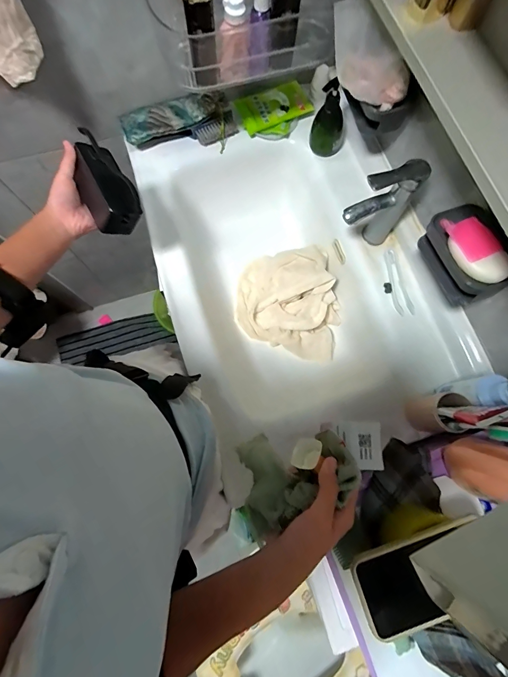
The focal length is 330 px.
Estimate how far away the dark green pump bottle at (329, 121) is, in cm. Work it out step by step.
Edge pixels: (328, 82), (327, 157)
Real span ≈ 14.8 cm
Span in the image = √((328 - 327)² + (157 - 82)²) = 75 px
Depth = focal length × real span / span in the image = 330 × 14.8 / 75 = 65.1 cm
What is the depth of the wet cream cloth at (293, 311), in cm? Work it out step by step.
Edge pixels: (312, 245), (312, 361)
Real span ≈ 25.3 cm
Span in the image = 361 - 245 = 116 px
Depth = focal length × real span / span in the image = 330 × 25.3 / 116 = 72.0 cm
